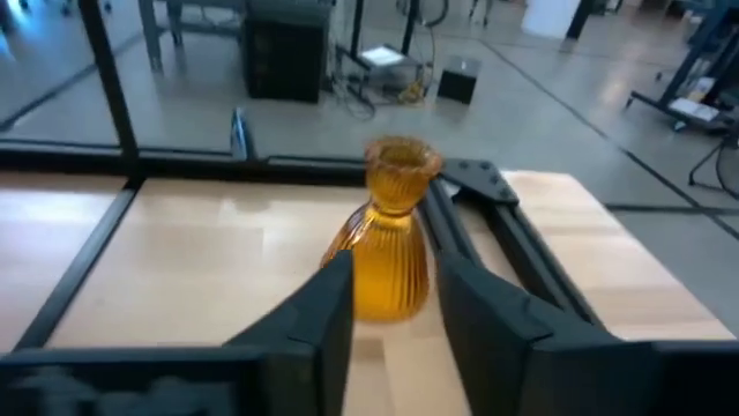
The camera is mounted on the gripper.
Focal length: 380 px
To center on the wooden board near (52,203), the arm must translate left.
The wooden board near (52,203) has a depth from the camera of 0.247 metres.
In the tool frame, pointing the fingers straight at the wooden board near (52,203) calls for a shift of 0.221 metres to the left and 0.031 metres down.
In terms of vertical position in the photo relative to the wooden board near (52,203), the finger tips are further down.
